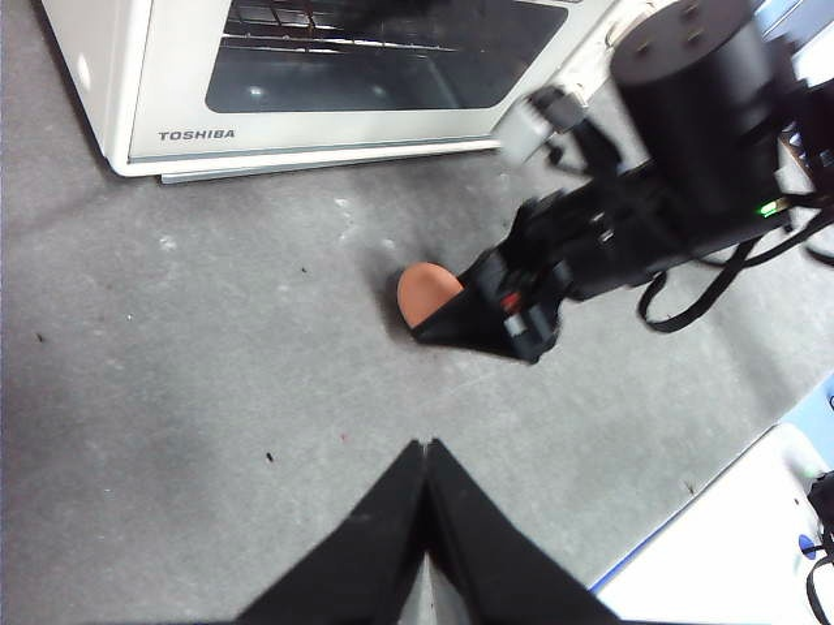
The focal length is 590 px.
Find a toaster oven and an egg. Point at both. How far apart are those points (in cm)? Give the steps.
Toaster oven: at (196, 87), depth ≈ 28.5 cm
Egg: at (426, 287), depth ≈ 37.5 cm
Gap across the image ≈ 14.3 cm
Depth gap = 37.5 - 28.5 = 9.0 cm
Straight-line distance = √(gap across the image² + depth gap²) = √(14.3² + 9.0²) = 16.9 cm
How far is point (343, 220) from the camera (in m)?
0.414
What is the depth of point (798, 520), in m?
0.492
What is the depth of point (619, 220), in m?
0.300
